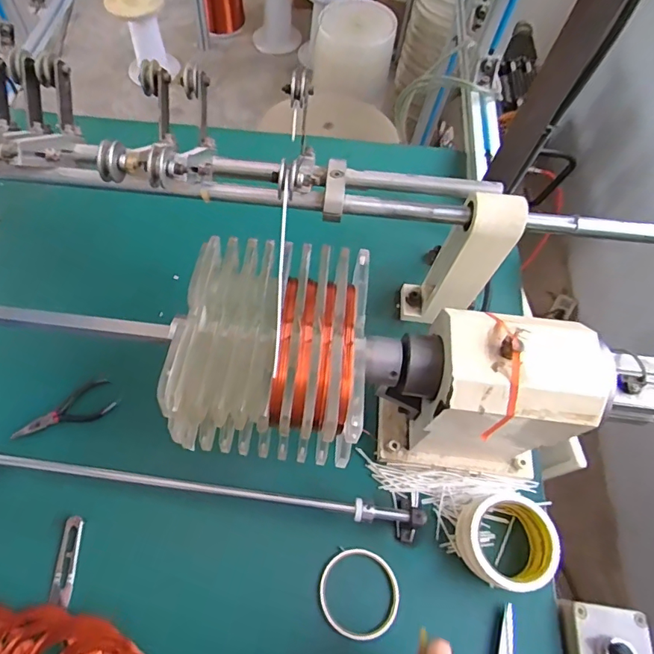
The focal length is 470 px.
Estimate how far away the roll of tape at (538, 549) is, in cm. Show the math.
Opposite edges: (455, 544), (560, 544)
True size: about 11.7 cm
Size in pixels = 560 - 455 = 105 px
Distance = focal length * true size / size in pixels = 470 * 11.7 / 105 = 52.4 cm
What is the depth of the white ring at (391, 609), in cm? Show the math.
Opposite edges: (358, 548), (358, 641)
True size: about 10.3 cm
Size in pixels = 641 - 548 = 93 px
Distance = focal length * true size / size in pixels = 470 * 10.3 / 93 = 52.1 cm
